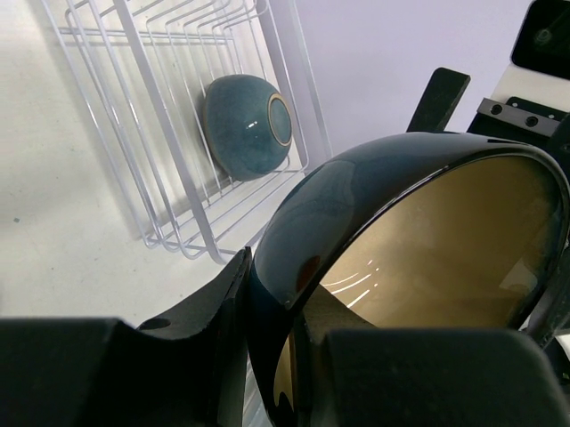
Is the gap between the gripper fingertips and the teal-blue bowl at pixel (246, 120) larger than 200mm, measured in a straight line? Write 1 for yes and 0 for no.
1
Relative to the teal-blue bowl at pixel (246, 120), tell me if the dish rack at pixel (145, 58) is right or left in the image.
left
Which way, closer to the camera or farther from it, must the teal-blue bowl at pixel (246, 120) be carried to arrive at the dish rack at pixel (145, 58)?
closer
